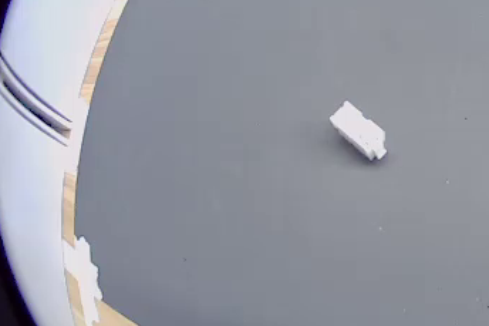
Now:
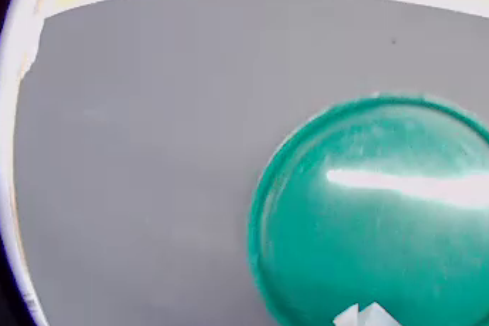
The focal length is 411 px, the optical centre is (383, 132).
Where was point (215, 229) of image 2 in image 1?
out of view
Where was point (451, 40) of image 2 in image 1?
out of view
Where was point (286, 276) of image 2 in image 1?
out of view
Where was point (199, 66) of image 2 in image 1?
out of view
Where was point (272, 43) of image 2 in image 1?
out of view
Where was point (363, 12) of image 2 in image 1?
out of view
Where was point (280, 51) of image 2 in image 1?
out of view
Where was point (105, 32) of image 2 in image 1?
out of view
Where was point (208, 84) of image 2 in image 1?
out of view
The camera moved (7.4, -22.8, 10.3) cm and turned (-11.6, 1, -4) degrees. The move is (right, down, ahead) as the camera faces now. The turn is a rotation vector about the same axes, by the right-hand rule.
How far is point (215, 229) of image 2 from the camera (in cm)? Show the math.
In image 1: out of view, so can't triangulate
Depth by eye ~ 11.8 cm
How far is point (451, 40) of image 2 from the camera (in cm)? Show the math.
In image 1: out of view, so can't triangulate
Depth by eye ~ 12.4 cm
